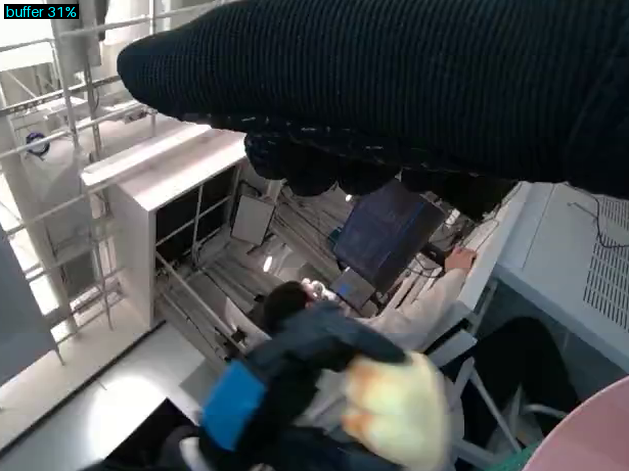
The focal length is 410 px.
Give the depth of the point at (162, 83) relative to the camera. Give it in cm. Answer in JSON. {"estimate_cm": 8.0}
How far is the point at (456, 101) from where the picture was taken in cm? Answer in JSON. {"estimate_cm": 6.5}
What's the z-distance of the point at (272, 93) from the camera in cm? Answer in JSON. {"estimate_cm": 7.4}
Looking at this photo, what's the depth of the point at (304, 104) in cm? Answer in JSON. {"estimate_cm": 7.3}
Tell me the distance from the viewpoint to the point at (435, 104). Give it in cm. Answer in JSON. {"estimate_cm": 6.6}
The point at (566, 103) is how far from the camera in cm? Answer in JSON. {"estimate_cm": 5.8}
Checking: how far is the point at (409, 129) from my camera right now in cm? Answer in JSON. {"estimate_cm": 7.0}
